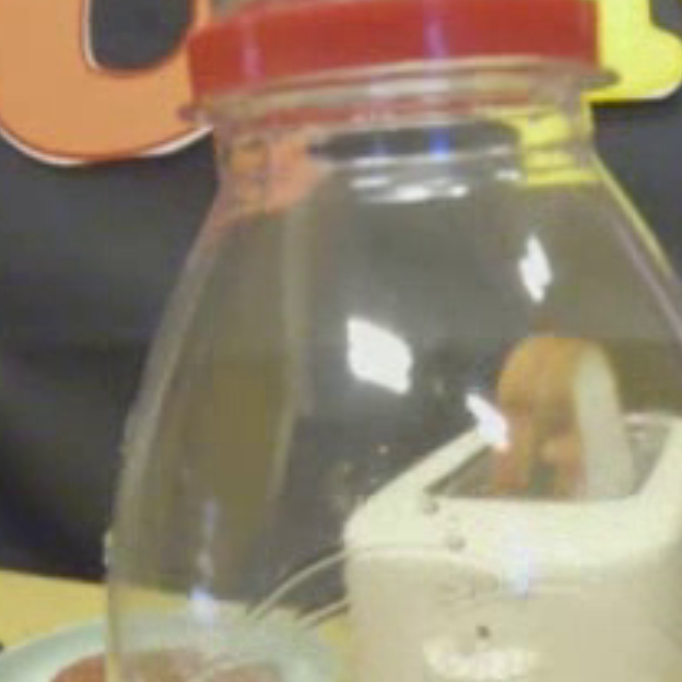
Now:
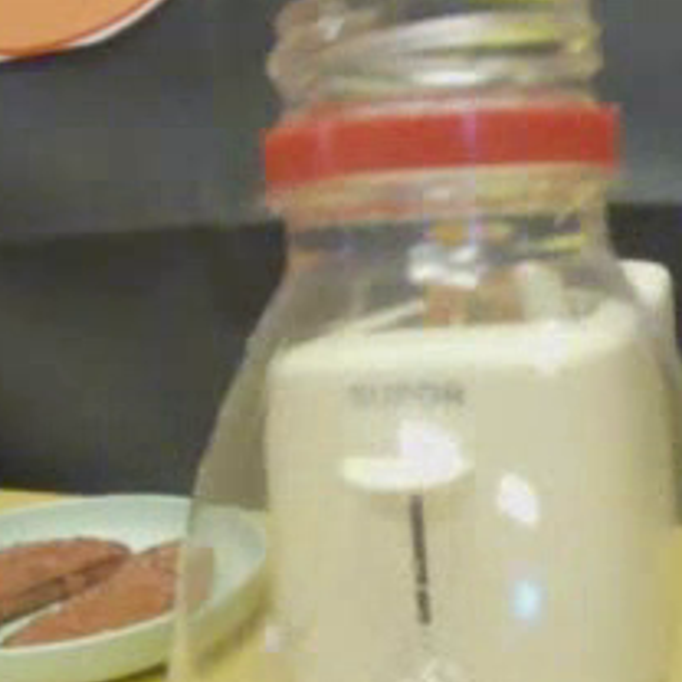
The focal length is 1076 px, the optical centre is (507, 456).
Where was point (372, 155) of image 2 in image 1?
moved
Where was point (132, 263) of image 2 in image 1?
hidden
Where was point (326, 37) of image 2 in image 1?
moved
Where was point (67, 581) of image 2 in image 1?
out of view
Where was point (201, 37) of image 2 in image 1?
hidden
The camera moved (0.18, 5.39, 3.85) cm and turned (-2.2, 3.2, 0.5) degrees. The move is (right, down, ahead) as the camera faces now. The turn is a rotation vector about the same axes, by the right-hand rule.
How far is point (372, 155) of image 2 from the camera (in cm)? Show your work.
Match in image 1: it moved, so can't triangulate
Depth ≈ 9.1 cm
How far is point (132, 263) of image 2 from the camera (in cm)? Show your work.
Match in image 1: hidden, so can't triangulate
Depth ≈ 69.6 cm
